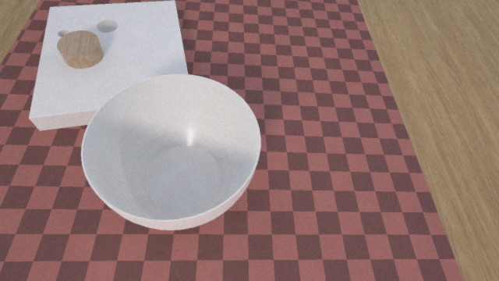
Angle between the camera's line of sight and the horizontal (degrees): 56
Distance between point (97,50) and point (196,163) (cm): 19.0
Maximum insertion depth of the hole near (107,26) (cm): 1.3
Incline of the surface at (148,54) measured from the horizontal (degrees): 0
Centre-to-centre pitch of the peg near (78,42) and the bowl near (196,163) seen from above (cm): 21.0
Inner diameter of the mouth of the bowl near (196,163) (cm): 14.9
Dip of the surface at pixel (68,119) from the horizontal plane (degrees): 90
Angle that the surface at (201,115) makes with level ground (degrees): 61
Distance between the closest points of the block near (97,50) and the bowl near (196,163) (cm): 2.6
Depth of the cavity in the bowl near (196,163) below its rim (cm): 7.9
